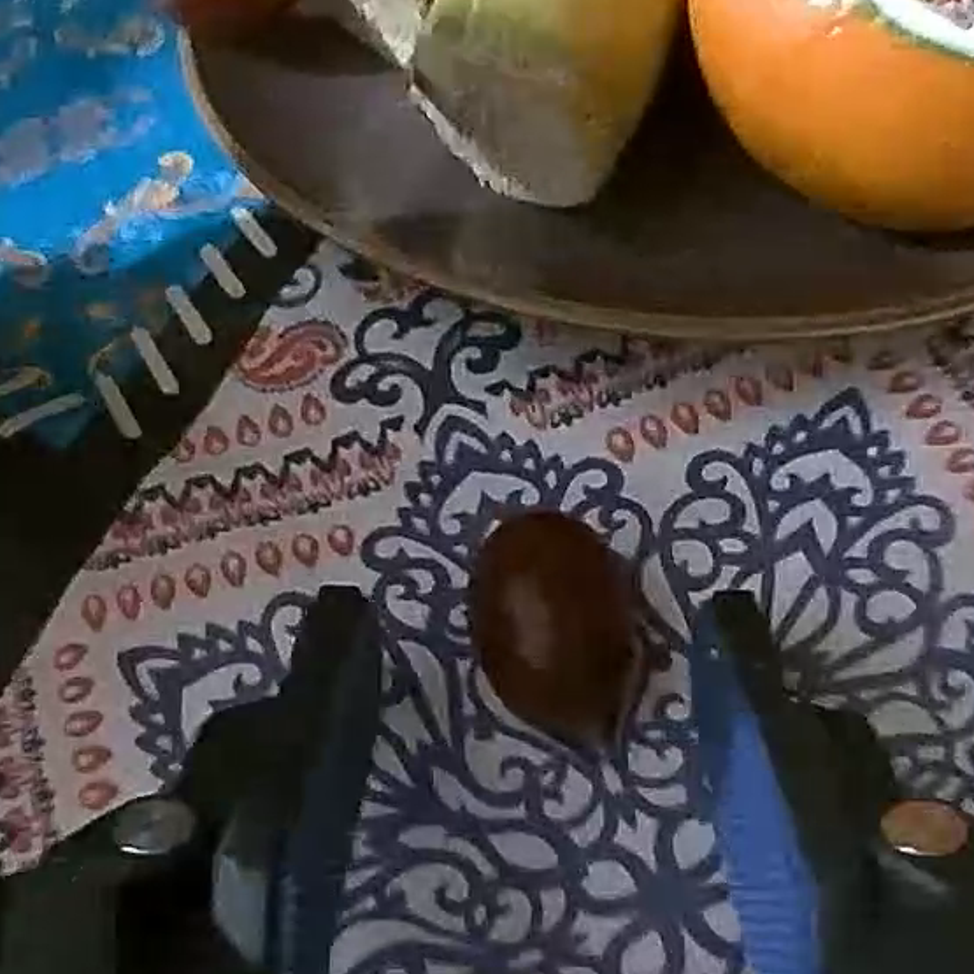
**Question:** Were the plate at (695, 248) exchanged with an item placed at the very middle of the picture, in which direction, left or right, would the plate at (695, 248) be carried?
**Answer:** Left.

**Question:** Pushing the plate at (695, 248) from its right side in the image, would it travel toward the middle or the edge of the photo?
**Answer:** The middle.

